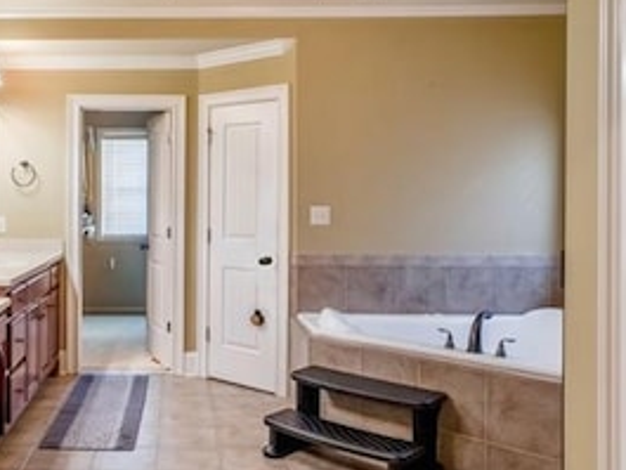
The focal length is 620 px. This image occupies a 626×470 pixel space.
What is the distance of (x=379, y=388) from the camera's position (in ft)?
10.8

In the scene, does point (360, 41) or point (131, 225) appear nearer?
point (360, 41)

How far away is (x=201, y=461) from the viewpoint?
3108 millimetres

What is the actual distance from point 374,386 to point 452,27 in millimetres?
2366

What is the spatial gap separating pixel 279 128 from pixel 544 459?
7.42ft

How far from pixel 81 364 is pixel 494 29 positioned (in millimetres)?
3689

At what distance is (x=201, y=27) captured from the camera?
3.92m

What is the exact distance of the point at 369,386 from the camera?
10.9 feet

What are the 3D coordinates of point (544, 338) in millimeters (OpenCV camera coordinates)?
(1180, 543, 3844)

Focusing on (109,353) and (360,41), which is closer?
(360,41)

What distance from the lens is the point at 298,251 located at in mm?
4113

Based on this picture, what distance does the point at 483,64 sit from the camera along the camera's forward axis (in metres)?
4.32

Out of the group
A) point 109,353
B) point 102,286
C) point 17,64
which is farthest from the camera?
point 102,286

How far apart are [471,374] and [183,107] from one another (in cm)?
254

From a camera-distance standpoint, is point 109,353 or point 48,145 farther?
point 109,353

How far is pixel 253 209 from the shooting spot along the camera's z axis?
4231 millimetres

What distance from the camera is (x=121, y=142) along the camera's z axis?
650 cm

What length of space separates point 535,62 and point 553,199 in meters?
0.90

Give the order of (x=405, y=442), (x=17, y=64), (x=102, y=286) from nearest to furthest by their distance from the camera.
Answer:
(x=405, y=442) → (x=17, y=64) → (x=102, y=286)

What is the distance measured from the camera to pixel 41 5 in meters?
3.63

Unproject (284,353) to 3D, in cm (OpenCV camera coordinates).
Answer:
(-23, 75, 415)

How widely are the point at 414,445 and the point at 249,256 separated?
1.64m

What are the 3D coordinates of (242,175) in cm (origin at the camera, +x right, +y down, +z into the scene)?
(-52, -41, 427)
